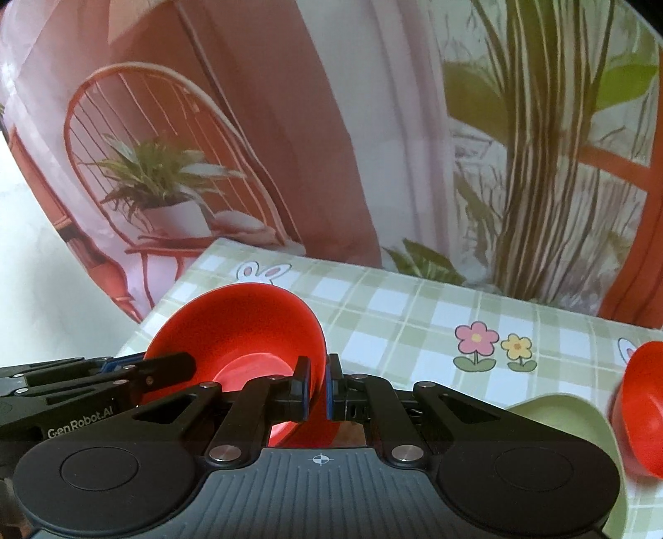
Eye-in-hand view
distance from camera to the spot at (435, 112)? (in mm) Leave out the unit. 205
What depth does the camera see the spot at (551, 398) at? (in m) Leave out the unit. 0.142
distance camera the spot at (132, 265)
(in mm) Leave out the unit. 663
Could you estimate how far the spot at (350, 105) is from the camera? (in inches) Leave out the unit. 9.1
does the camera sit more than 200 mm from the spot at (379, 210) Yes
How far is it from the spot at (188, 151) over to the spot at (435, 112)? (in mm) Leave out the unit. 293
